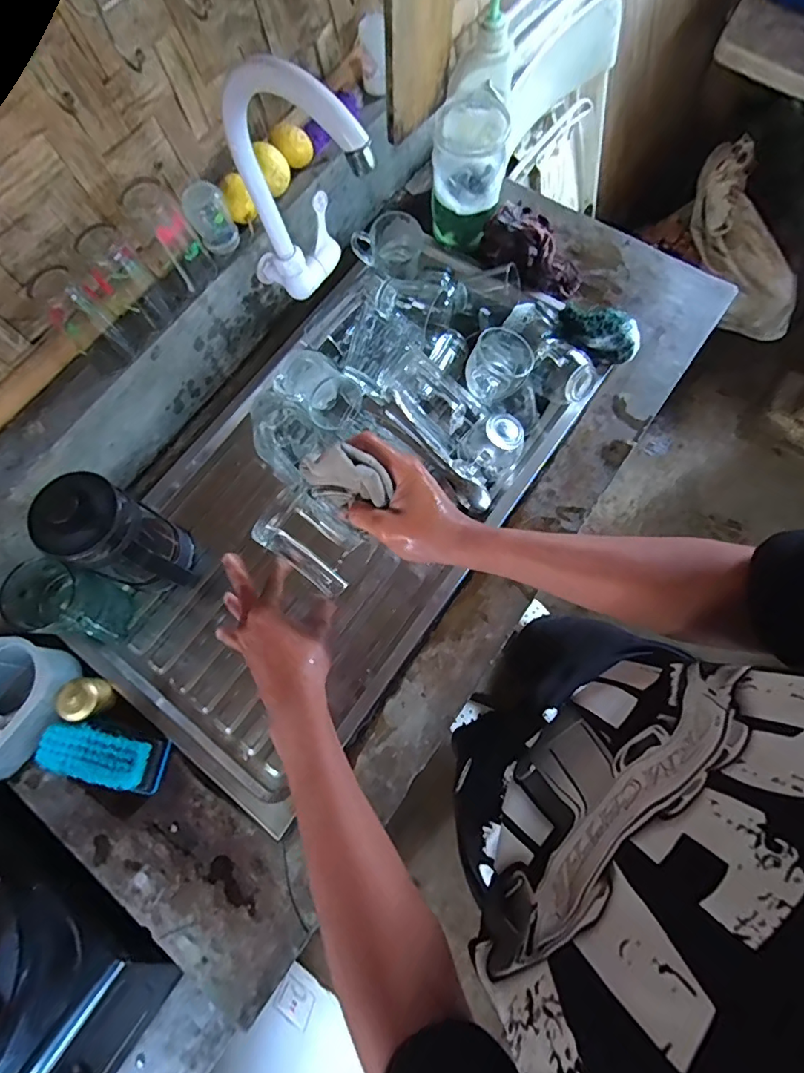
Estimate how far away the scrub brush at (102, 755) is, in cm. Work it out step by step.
Edge pixels: (38, 742), (164, 772)
Physical size across the line of sight ≈ 14.2 cm
Size in pixels = √((164 - 38)² + (772 - 742)²) = 130 px
Focal length ≈ 490 px
Depth = focal length · physical size / size in pixels = 490 · 14.2 / 130 = 53.5 cm
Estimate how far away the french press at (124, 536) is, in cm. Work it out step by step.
Edge pixels: (26, 517), (201, 575)
Physical size across the line of sight ≈ 20.2 cm
Size in pixels = √((201 - 26)² + (575 - 517)²) = 184 px
Depth = focal length · physical size / size in pixels = 490 · 20.2 / 184 = 53.8 cm
